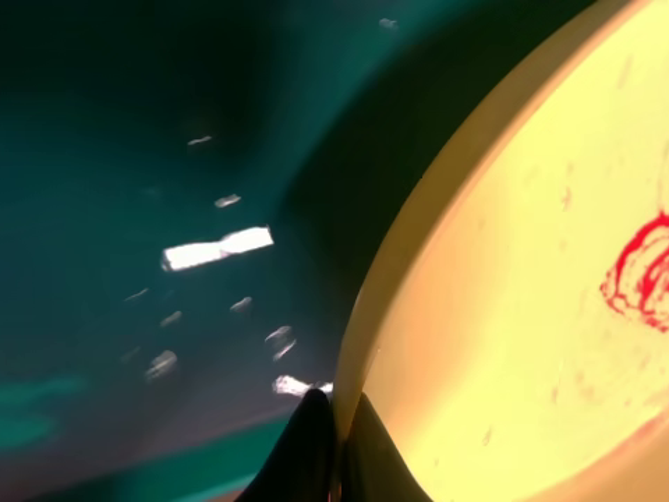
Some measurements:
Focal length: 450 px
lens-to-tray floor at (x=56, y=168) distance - 4 inches
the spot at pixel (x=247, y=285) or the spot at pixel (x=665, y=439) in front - the spot at pixel (x=247, y=285)
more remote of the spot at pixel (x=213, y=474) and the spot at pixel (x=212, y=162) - the spot at pixel (x=213, y=474)
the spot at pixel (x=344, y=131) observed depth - 4 inches
